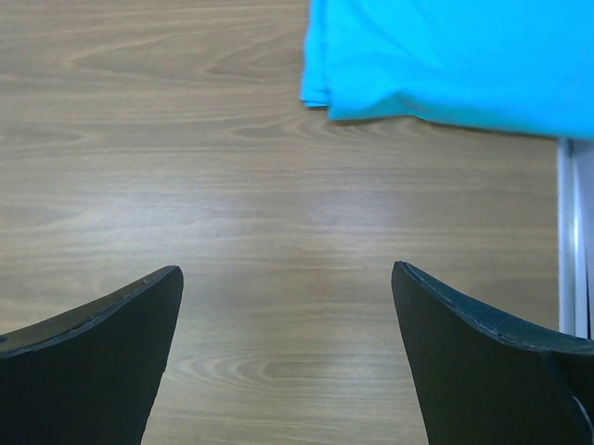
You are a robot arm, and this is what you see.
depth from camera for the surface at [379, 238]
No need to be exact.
It's 32 cm away.
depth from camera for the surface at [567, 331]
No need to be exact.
It's 30 cm away.
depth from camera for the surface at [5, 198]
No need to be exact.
It's 34 cm away.
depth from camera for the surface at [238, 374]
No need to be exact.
It's 32 cm away.
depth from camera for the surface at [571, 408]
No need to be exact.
It's 6 cm away.
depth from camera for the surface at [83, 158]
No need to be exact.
It's 34 cm away.
